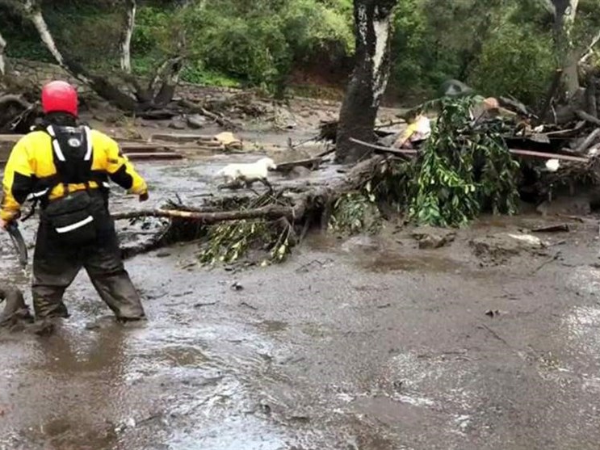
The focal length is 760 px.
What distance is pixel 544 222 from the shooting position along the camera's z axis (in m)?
8.57

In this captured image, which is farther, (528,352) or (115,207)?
(115,207)

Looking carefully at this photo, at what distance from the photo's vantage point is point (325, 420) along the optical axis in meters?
3.95

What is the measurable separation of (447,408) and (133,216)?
4137 mm

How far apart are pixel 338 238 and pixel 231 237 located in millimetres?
1166

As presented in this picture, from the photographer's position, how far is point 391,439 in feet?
12.3

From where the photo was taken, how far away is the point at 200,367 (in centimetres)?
467

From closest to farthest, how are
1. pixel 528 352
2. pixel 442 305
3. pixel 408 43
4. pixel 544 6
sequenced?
pixel 528 352, pixel 442 305, pixel 544 6, pixel 408 43

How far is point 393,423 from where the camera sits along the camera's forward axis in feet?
12.8

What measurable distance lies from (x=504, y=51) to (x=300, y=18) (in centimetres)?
772

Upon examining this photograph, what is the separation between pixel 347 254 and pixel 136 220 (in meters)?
2.51

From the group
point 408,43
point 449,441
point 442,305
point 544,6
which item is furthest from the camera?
point 408,43

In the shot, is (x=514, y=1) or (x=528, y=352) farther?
(x=514, y=1)

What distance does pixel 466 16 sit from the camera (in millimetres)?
27341

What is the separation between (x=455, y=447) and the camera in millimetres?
3668

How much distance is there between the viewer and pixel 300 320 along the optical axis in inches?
221

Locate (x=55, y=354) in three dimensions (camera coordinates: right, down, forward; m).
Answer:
(-1.57, 0.83, 4.87)

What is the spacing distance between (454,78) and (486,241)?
88.8 feet

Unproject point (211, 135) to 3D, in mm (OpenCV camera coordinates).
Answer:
(-2367, -2389, 20301)

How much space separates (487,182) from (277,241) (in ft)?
8.92

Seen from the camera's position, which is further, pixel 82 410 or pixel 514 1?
pixel 514 1

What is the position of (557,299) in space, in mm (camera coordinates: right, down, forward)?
(2045, 590, 6061)

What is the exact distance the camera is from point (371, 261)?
713 centimetres
